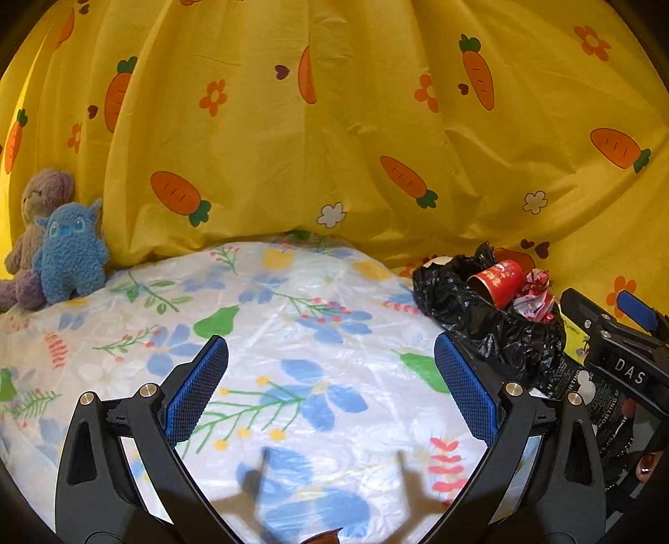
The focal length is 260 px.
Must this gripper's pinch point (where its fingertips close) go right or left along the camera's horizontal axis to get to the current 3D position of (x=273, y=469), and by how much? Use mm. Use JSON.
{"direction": "left", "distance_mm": 45}

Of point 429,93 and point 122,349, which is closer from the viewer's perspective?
point 122,349

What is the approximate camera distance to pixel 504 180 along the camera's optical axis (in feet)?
1.455

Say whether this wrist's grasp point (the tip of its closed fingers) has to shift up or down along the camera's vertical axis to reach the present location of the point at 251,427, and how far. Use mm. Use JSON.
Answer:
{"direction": "down", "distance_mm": 107}

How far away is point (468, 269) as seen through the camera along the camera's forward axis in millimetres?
436

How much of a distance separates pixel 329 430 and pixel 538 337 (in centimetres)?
29.6

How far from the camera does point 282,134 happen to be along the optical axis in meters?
0.423

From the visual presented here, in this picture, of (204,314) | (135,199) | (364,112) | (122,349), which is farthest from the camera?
(364,112)

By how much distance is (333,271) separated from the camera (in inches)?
18.29

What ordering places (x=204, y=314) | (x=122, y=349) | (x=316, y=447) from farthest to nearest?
(x=204, y=314) → (x=122, y=349) → (x=316, y=447)

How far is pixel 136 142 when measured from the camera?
0.342 m

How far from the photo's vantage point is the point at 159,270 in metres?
0.436

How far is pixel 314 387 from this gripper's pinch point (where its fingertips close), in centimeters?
14.2

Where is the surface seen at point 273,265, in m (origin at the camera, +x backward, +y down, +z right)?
(-0.480, -0.001, -0.110)

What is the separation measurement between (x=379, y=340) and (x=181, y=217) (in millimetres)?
491

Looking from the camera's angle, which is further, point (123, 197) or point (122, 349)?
point (123, 197)

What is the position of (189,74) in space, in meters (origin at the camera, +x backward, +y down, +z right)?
(-0.373, -0.421, -0.312)

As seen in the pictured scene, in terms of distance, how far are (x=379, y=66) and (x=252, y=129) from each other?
0.306 meters

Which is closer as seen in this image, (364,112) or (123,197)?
(123,197)

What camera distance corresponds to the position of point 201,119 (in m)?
0.428

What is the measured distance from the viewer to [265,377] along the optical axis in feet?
0.810

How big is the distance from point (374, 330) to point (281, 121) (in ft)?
1.287

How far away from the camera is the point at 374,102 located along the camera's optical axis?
1.582 ft

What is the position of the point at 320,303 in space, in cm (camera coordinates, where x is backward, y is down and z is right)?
(-39.1, 5.7, -1.6)

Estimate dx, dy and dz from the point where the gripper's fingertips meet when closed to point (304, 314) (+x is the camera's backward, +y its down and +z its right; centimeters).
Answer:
(-23.5, 3.4, -3.9)

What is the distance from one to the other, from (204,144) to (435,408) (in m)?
0.597

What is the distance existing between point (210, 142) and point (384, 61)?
0.410m
